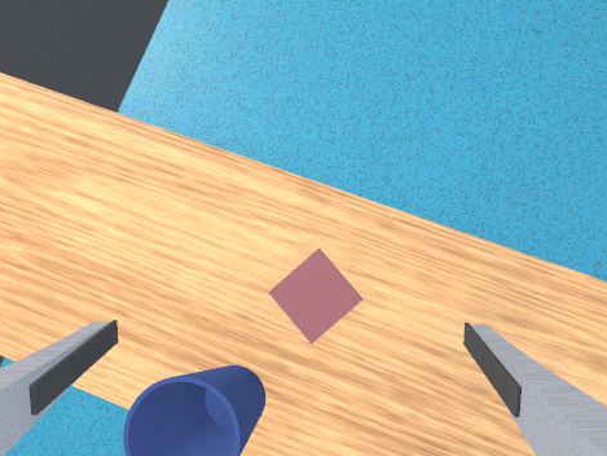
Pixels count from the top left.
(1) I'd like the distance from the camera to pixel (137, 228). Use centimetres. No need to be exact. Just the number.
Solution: 44
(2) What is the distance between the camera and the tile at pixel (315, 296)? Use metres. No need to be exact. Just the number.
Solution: 0.40
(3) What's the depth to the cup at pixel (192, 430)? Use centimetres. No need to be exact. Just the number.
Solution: 38
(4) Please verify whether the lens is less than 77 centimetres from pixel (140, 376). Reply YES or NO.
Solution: YES
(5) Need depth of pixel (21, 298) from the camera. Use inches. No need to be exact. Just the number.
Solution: 18
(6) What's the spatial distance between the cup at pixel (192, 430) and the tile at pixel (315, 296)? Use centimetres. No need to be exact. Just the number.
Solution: 13
